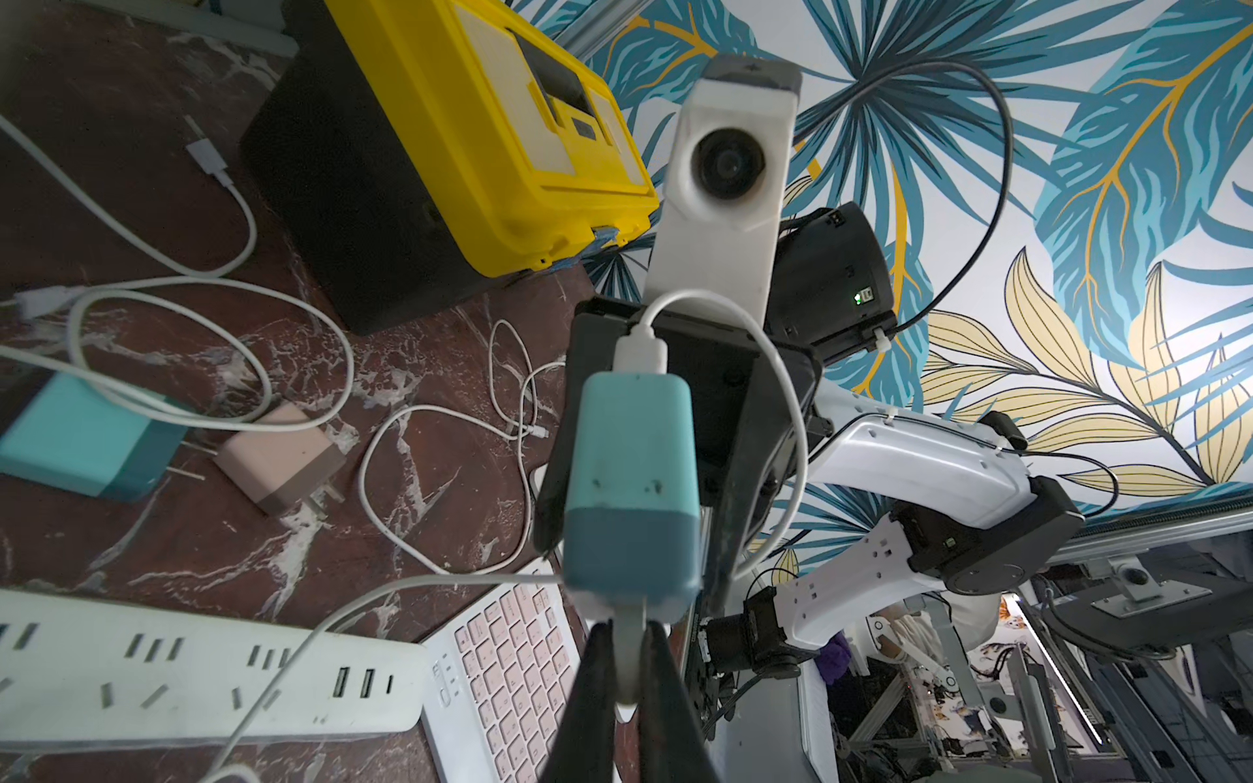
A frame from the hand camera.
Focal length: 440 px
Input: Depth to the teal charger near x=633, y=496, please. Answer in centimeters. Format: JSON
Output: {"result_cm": 8.6}
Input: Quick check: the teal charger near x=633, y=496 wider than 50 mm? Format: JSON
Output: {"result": false}
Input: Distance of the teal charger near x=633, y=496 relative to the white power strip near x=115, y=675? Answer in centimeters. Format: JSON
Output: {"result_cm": 22.2}
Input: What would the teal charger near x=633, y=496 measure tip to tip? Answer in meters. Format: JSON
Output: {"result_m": 0.046}
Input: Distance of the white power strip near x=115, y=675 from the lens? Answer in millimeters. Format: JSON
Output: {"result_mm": 164}
